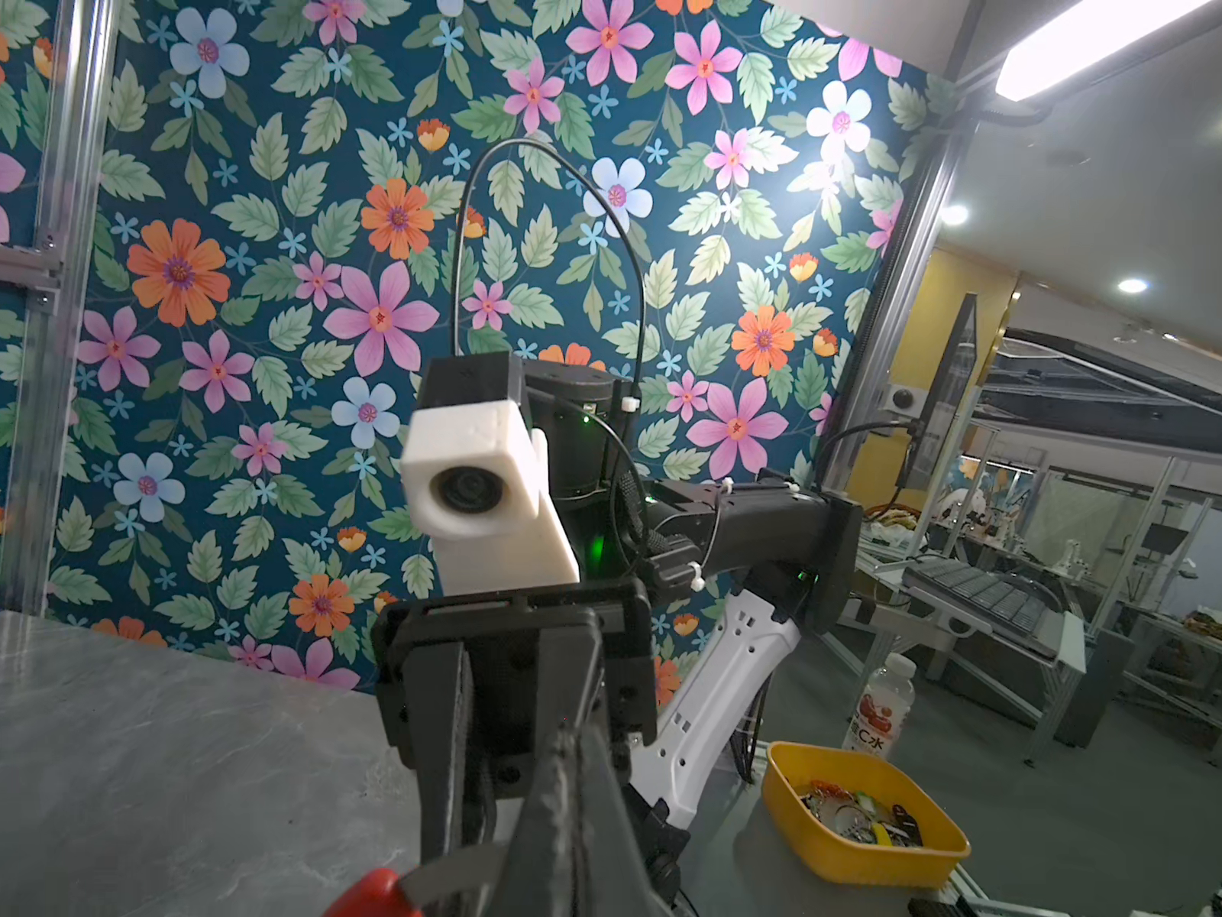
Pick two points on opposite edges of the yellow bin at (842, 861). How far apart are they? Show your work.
Physical size ~ 25.4 cm
Edges: (767, 806), (963, 833)
Apparent size = sqrt((963 - 767)**2 + (833 - 806)**2) = 198 px
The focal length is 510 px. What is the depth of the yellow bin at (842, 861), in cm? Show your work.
Depth = focal length * physical size / apparent size = 510 * 25.4 / 198 = 65.4 cm
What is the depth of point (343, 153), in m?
0.627
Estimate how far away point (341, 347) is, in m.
0.668
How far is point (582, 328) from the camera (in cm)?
68.6
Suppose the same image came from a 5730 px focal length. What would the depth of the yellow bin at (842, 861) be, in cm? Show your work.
Depth = focal length * physical size / apparent size = 5730 * 25.4 / 198 = 735.1 cm
